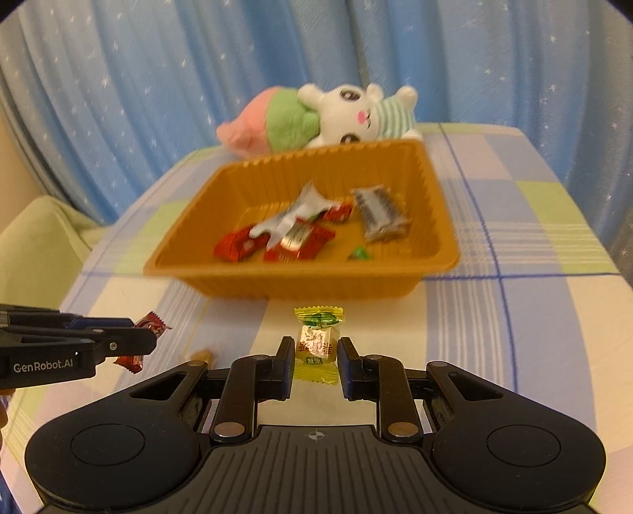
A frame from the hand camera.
> Need depth of the spot at 451,355 from the camera.
1) 0.074 m
2) 0.206 m
3) 0.123 m
2
> Okay, the spot at 375,257 versus the spot at 507,375: which one's closer to the camera?
1) the spot at 375,257
2) the spot at 507,375
2
> Assess if the spot at 452,58 is at a larger distance from the camera than the spot at 524,269.
1) Yes
2) No
1
> Work out how far the spot at 552,284 is from the camera's viewpoint.
1) 0.100 m
2) 0.214 m
2
